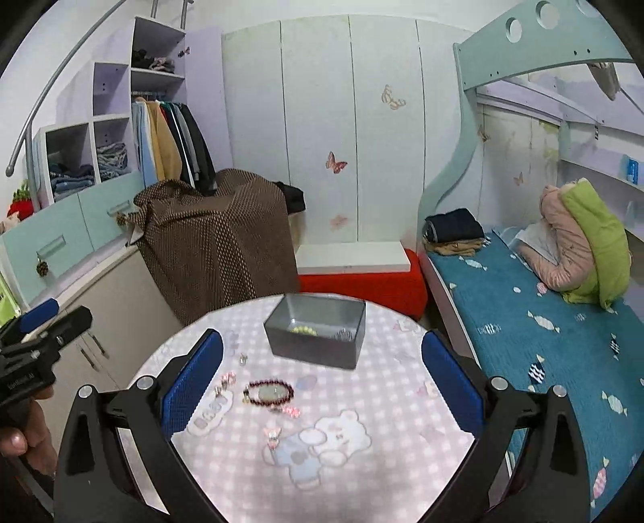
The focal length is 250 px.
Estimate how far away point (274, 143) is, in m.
1.309
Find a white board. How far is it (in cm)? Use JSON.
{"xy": [358, 269], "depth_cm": 128.7}
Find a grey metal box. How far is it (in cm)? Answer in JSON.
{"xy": [318, 336], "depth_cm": 33.6}
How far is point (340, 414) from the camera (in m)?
0.286
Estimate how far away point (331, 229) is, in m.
1.531
